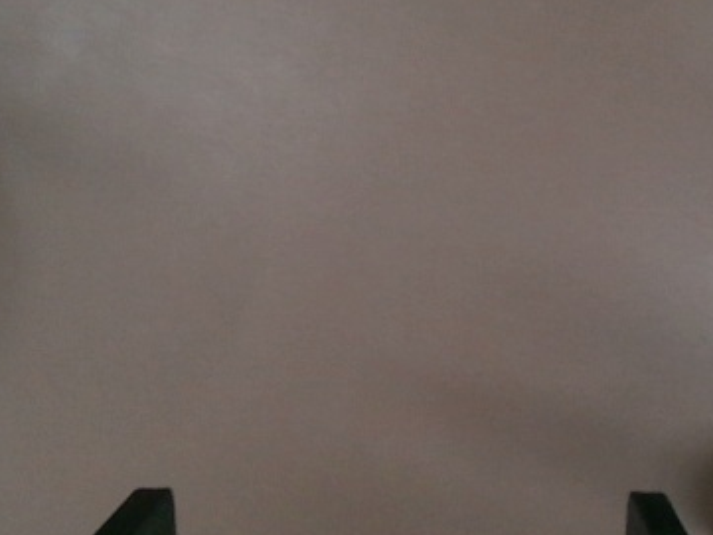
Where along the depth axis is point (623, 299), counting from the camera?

51.2 centimeters.

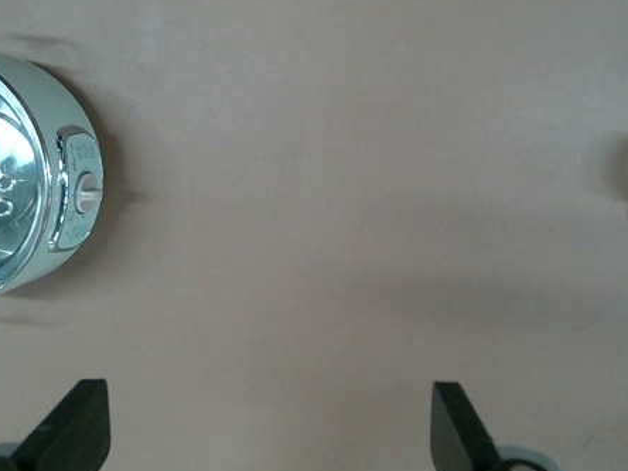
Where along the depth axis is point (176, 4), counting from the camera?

57.2 centimeters.

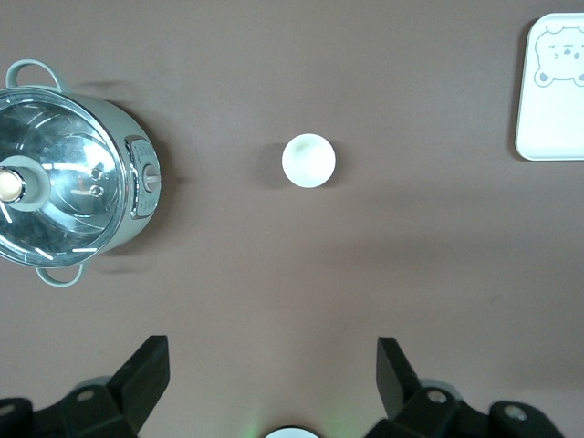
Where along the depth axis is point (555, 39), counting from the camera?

54.8 centimeters.

